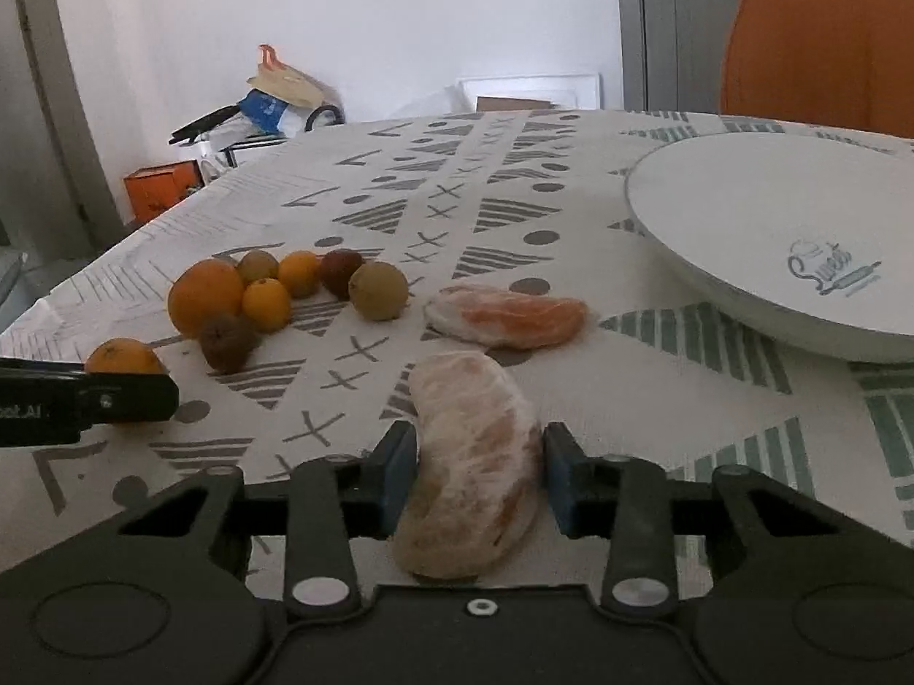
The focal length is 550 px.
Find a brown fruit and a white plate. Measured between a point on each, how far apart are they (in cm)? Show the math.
Brown fruit: pixel (339, 265), depth ≈ 25.9 cm
White plate: pixel (850, 252), depth ≈ 23.6 cm
Gap in the image plane ≈ 26.0 cm
Depth gap = 25.9 - 23.6 = 2.3 cm
Distance = √(gap in the image plane² + depth gap²) = √(26.0² + 2.3²) = 26.1 cm
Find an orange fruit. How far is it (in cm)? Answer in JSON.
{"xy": [209, 292], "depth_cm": 23.4}
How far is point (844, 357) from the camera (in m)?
0.16
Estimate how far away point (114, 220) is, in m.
2.31
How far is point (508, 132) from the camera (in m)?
0.46
